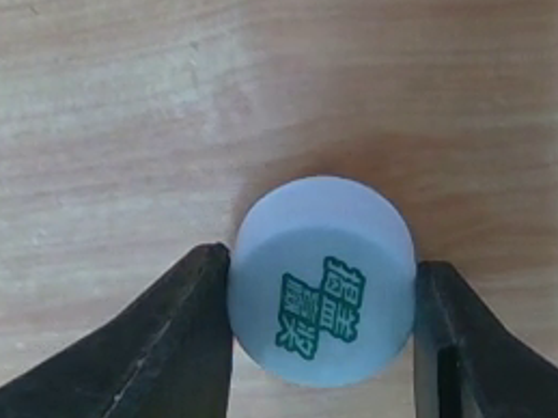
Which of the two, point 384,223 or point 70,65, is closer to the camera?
point 384,223

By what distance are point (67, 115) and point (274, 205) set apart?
0.143 feet

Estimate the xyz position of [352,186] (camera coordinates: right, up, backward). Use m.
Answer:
(0.011, 0.004, -0.138)

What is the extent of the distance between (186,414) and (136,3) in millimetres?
69

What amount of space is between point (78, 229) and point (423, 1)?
72 mm

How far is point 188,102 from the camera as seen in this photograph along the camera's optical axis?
0.500ft

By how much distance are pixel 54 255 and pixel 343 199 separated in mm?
59

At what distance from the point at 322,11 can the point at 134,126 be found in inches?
1.47

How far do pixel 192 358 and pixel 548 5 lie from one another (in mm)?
72

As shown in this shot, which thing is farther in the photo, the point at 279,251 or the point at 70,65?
the point at 70,65

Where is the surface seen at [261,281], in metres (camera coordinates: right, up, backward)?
(-0.002, -0.010, -0.135)

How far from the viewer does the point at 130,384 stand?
93 millimetres

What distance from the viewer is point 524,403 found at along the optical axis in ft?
0.275

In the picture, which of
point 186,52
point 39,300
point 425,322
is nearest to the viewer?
point 425,322

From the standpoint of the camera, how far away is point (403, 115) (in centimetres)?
14.4

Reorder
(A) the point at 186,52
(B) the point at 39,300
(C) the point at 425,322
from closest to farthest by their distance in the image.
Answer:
(C) the point at 425,322, (A) the point at 186,52, (B) the point at 39,300

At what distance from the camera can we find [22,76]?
15.8 cm

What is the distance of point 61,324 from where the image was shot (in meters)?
0.172

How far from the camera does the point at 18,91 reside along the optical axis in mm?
159

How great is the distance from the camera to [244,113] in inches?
5.93

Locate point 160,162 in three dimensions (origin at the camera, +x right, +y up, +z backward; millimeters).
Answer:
(-19, 8, -157)

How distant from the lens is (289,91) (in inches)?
5.81
